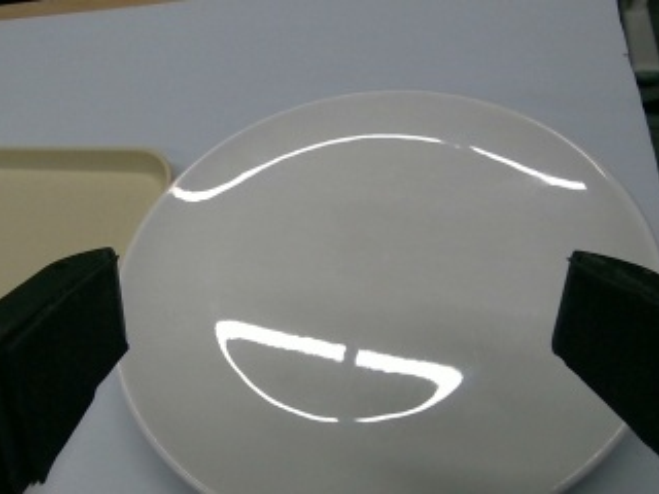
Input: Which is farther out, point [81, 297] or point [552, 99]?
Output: point [552, 99]
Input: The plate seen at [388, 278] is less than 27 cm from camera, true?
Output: yes
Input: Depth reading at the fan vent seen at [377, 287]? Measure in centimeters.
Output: I'd need a view that shows the fan vent, and this one doesn't.
